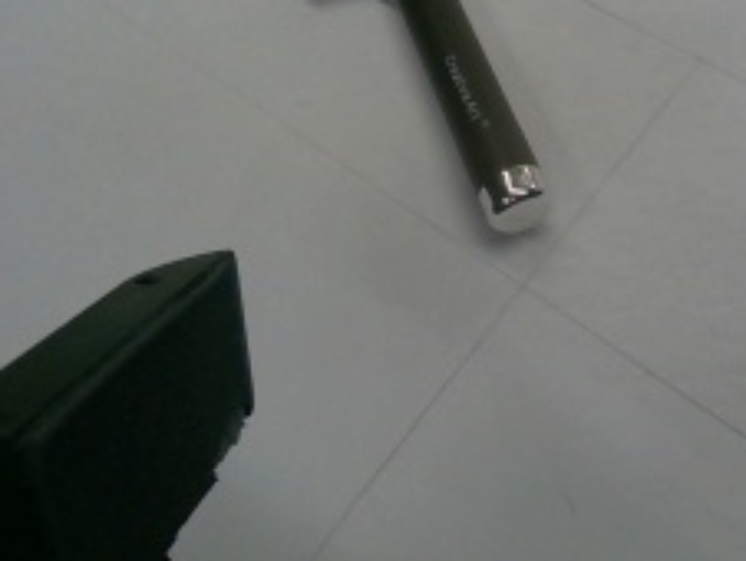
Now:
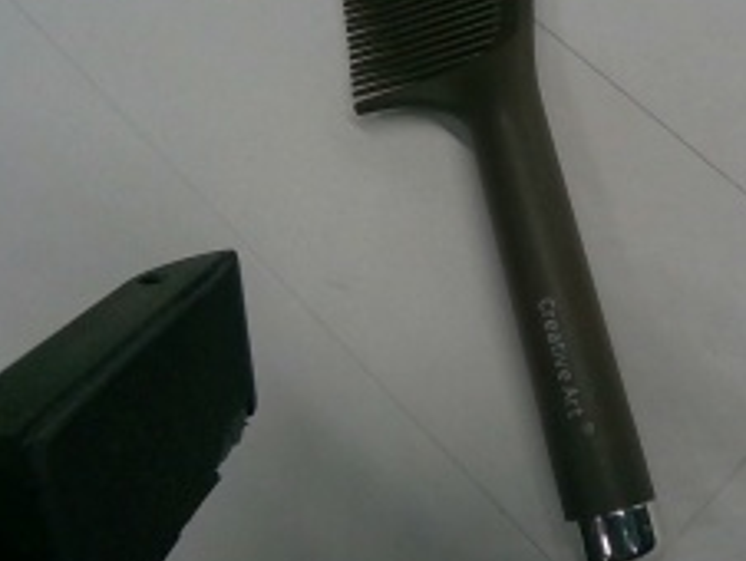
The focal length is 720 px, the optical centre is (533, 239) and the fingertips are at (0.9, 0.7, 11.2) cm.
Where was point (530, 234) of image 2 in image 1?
[436, 27]
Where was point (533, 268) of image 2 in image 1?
[439, 44]
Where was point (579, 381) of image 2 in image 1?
[477, 98]
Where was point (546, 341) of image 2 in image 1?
[451, 81]
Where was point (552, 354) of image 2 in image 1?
[457, 87]
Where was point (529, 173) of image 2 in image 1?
out of view
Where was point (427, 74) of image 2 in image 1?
out of view
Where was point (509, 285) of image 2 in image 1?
[426, 68]
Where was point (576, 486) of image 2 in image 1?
[483, 160]
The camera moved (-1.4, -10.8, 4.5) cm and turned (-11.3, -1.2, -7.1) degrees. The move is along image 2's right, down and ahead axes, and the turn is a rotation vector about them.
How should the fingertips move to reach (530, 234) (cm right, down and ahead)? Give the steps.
In image 1: (436, 27)
Lens distortion: small
Corrected for the turn = (436, 27) rotated by (11.3, 1.2, 7.1) degrees = (482, -149)
Parallax in y = -149 - 234 = -383 px
Pixels from centre = -149 - 239 = -388 px
Depth = (focal length * move down - pixels from centre * move ahead) / parallax = (720 * (-10.8) - (-388) * 4.5) / (-383) = (-7776 - (-1746)) / (-383) = -6030 / (-383) = 15.7 cm
Right of the camera = (x - centre x) * depth / focal length = (530 - 533) * 15.7 / 720 = -0.1 cm
Down from the camera = (y - centre y) * depth / focal length = (234 - 239) * 15.7 / 720 = -0.1 cm
Offset = (right, down, depth) - fingertips = (-0.1, -0.1, 15.7) - (0.9, 0.7, 11.2) = (-1.0, -0.8, 4.5) cm
Between the fingers? no
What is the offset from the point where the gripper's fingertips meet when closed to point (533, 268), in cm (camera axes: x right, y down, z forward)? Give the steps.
In image 1: (439, 44)
Lens distortion: small
Corrected for the turn = (439, 44) rotated by (11.3, 1.2, 7.1) degrees = (483, -129)
Parallax in y = -129 - 268 = -397 px
Pixels from centre = -129 - 239 = -368 px
Depth = (focal length * move down - pixels from centre * move ahead) / parallax = (720 * (-10.8) - (-368) * 4.5) / (-397) = (-7776 - (-1656)) / (-397) = -6120 / (-397) = 15.4 cm
Right of the camera = (x - centre x) * depth / focal length = (533 - 533) * 15.4 / 720 = 0.0 cm
Down from the camera = (y - centre y) * depth / focal length = (268 - 239) * 15.4 / 720 = 0.6 cm
Offset = (right, down, depth) - fingertips = (0.0, 0.6, 15.4) - (0.9, 0.7, 11.2) = (-0.9, -0.1, 4.2) cm
Between the fingers? no
